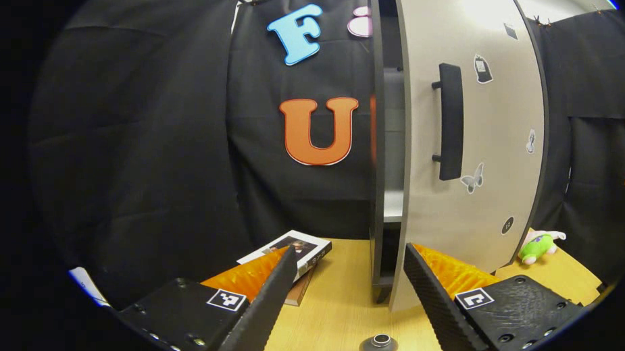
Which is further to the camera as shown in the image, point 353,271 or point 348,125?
point 348,125

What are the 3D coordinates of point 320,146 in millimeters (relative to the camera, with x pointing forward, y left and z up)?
(800, -29, 124)

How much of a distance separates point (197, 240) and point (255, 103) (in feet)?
2.231

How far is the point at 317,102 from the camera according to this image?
2.534 ft

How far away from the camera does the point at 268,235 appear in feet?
3.149

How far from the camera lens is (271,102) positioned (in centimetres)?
80.8

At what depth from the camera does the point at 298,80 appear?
771 mm

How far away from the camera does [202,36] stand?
614 millimetres

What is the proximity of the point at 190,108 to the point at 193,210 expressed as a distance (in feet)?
1.420

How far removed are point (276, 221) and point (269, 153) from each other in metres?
0.338

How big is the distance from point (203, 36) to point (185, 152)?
1.724ft

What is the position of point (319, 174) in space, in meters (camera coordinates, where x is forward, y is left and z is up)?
(0.822, -0.028, 0.004)

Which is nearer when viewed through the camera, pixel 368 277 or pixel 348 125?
pixel 368 277

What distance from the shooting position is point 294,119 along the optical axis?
80.3cm

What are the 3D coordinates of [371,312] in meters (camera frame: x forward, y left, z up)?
(0.441, -0.128, -0.409)

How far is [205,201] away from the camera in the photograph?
0.791 metres

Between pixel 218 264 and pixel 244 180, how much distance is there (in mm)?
459

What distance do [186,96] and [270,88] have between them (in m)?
0.344

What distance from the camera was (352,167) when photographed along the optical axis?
0.787 metres

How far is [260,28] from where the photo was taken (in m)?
0.747

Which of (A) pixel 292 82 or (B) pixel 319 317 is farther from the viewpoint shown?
(A) pixel 292 82

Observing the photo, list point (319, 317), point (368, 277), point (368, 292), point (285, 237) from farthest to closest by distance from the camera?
point (285, 237) > point (368, 277) > point (368, 292) > point (319, 317)

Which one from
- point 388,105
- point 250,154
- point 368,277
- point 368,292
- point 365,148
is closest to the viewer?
point 388,105
